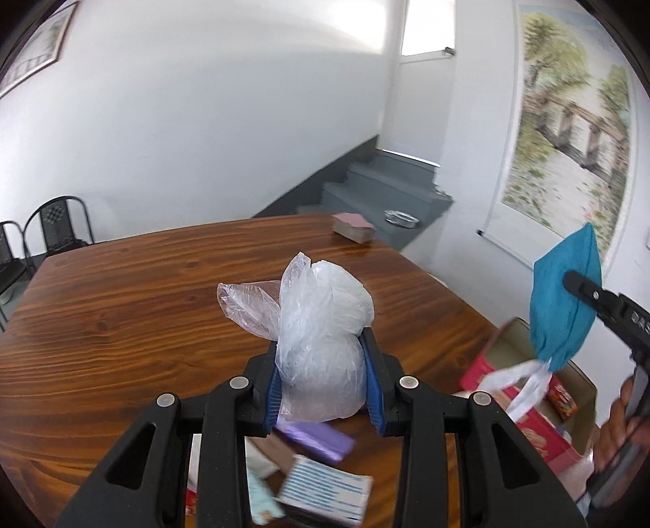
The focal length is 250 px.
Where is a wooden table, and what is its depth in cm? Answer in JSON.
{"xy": [142, 309], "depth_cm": 32.8}
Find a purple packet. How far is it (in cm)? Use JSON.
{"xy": [313, 439], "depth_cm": 19.1}
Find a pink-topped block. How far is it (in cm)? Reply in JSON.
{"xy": [354, 228], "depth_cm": 61.8}
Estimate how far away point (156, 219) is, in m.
1.50
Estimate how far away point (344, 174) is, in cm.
197.0
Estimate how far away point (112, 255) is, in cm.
44.1
